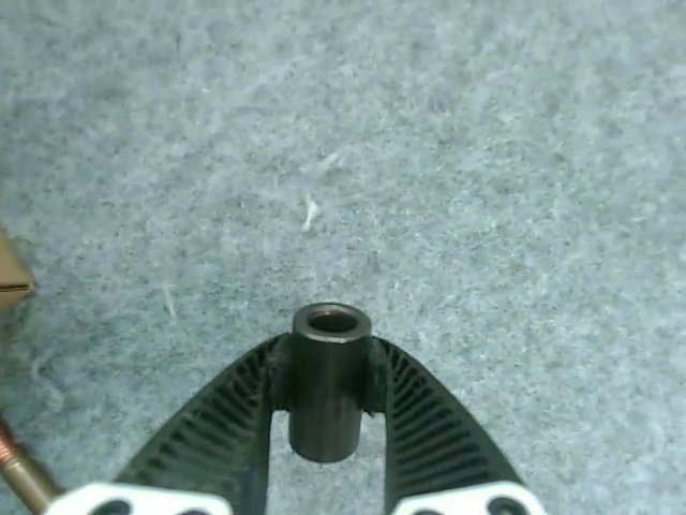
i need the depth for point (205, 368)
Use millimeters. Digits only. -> 169
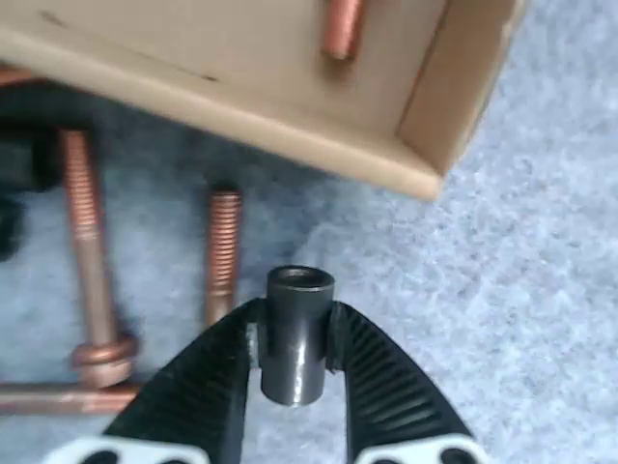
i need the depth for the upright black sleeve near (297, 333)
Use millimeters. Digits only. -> 112
